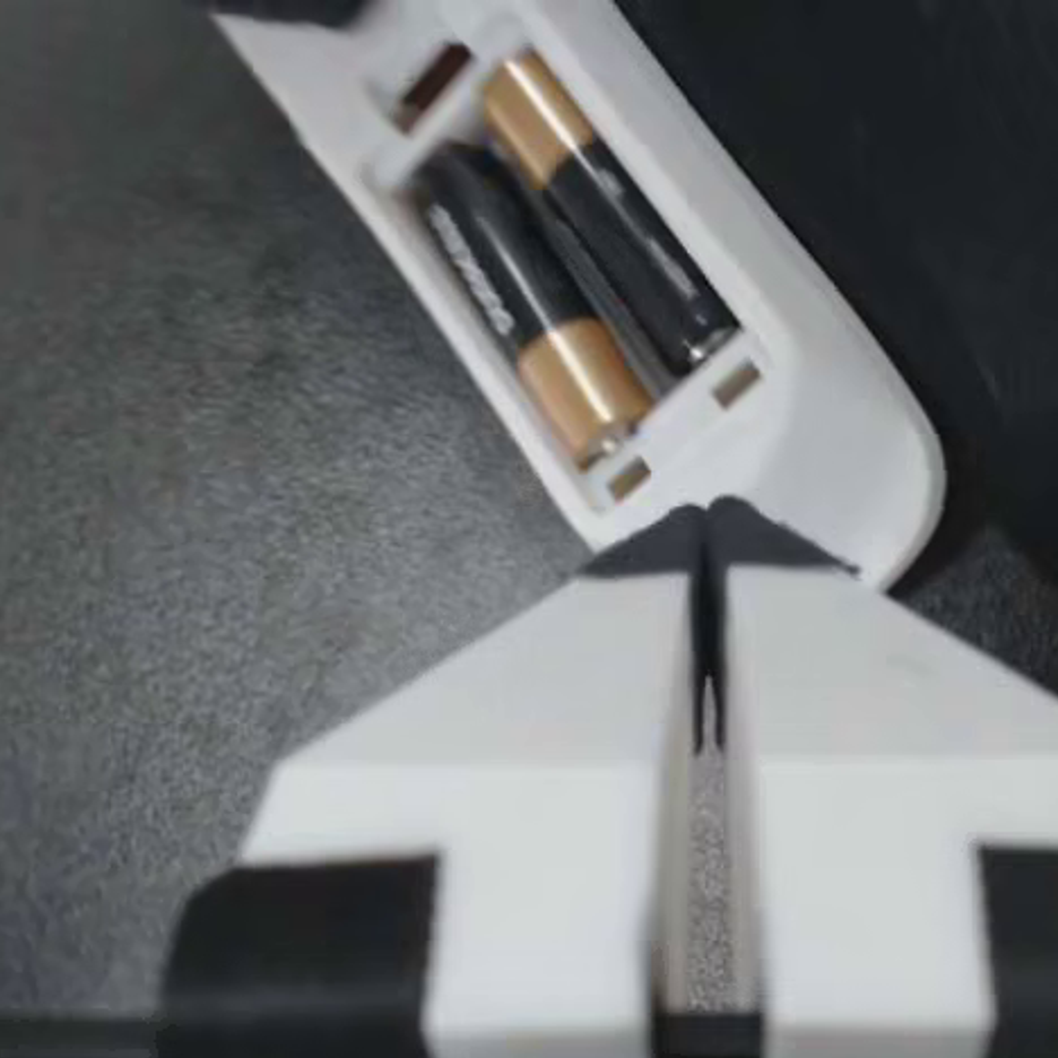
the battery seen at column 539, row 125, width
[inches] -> 0.4 inches
